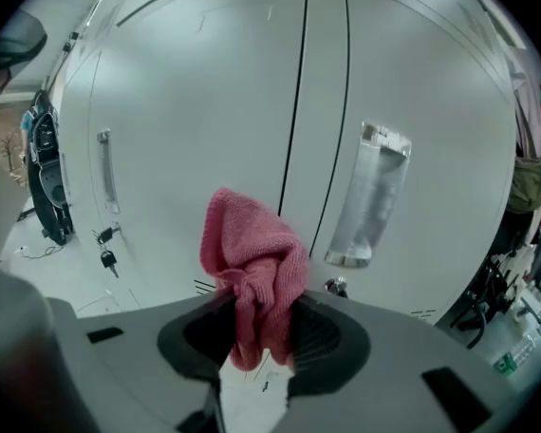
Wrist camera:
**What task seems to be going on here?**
Possibly wiping the locker doors with a cloth

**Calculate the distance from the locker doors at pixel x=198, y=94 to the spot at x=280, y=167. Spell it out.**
eighty-two millimetres

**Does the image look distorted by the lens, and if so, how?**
Yes, it has a strong wide-angle, fisheye look that makes straight edges appear curved, with dark corners.

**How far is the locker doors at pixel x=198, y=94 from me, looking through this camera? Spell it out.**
seventy-nine millimetres

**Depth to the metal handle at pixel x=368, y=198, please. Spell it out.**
ninety-one millimetres

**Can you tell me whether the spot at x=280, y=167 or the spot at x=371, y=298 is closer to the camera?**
the spot at x=280, y=167

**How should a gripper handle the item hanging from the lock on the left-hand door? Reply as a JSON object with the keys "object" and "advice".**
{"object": "keys", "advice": "Avoid snagging or bumping them; if turning the key, grip its head firmly and twist gently without bending it."}

